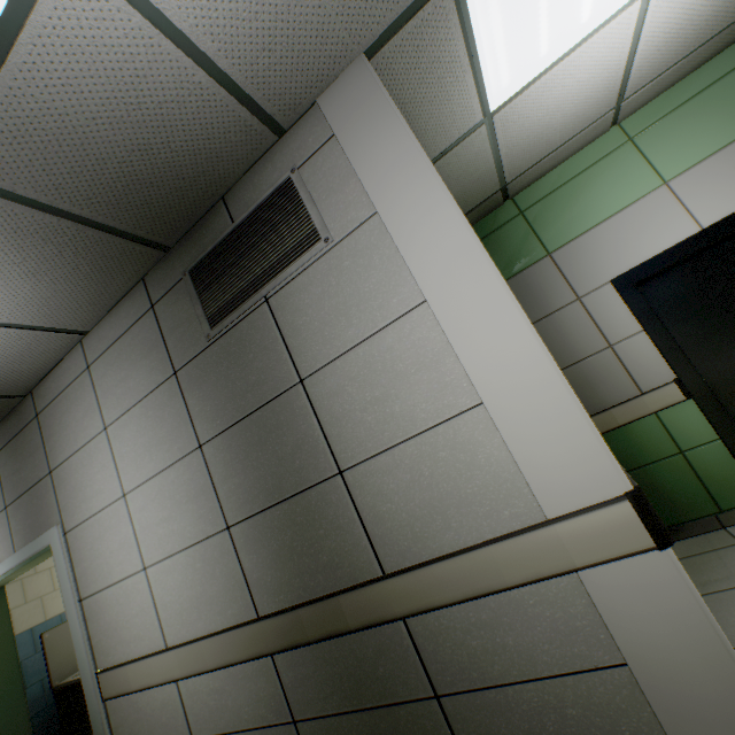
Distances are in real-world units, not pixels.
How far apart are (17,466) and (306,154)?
3491 mm

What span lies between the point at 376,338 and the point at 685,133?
11.2 feet

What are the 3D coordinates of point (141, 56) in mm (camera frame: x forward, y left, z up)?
(1374, 844, 1161)

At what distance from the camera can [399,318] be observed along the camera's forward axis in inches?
63.9

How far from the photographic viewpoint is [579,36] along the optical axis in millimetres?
2176

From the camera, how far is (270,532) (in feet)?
6.26

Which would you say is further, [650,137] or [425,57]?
[650,137]

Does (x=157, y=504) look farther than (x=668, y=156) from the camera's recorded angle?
No

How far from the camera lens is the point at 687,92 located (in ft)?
9.95

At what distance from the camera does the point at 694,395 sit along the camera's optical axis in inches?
116

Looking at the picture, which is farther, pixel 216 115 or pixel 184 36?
pixel 216 115

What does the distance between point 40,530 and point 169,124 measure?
10.5ft

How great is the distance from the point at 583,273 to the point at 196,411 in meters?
3.37

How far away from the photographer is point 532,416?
136cm

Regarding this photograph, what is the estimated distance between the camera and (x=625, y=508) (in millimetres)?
1209

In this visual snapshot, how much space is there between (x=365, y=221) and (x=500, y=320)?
2.56 ft

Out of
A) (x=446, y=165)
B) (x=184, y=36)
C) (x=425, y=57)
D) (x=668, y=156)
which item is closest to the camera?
(x=184, y=36)

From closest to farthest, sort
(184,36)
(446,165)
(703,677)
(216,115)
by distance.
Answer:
(703,677), (184,36), (216,115), (446,165)

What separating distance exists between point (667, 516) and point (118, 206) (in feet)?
14.5

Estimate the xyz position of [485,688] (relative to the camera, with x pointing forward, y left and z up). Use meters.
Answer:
(1.43, -0.46, -1.25)

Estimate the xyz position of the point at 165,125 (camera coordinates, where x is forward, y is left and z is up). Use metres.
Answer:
(1.63, 0.89, 1.07)

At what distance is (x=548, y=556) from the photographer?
130 centimetres

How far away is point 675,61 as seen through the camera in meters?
2.79
